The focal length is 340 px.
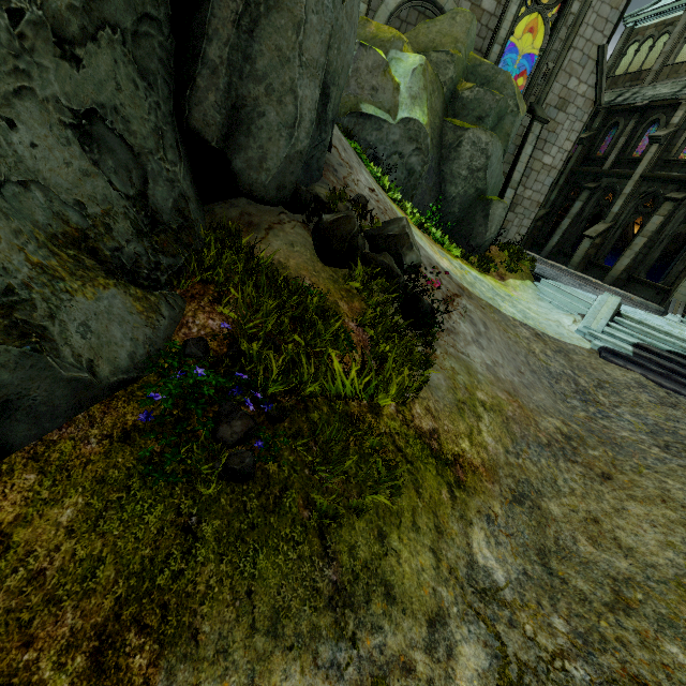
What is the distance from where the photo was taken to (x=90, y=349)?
2.39 m

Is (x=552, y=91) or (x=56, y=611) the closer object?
(x=56, y=611)

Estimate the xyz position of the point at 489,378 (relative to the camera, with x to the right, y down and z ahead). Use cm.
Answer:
(252, 62, 590)

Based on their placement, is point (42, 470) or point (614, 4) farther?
point (614, 4)

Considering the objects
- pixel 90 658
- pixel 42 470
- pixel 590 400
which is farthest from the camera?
pixel 590 400

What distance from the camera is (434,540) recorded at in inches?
126

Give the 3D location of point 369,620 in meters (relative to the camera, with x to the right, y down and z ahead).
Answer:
(0.19, 1.96, 2.42)

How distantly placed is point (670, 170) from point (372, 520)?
2364 cm

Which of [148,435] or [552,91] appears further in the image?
[552,91]

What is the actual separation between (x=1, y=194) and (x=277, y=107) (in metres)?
3.14

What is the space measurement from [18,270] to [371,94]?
1109 centimetres

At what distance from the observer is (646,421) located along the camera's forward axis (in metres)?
6.88

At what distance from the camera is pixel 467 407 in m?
4.95

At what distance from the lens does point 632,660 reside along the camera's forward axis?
2.80 m

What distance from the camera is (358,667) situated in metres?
2.20

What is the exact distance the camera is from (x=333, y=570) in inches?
99.1

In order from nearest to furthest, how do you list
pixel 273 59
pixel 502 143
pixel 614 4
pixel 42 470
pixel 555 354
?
1. pixel 42 470
2. pixel 273 59
3. pixel 555 354
4. pixel 502 143
5. pixel 614 4

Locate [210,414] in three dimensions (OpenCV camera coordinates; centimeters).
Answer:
(-109, 59, 283)

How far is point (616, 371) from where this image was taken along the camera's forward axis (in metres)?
8.88

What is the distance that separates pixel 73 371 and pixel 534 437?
569 centimetres

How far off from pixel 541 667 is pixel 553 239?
24.5 m

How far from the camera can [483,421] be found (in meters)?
4.94

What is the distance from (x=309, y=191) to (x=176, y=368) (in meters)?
3.62
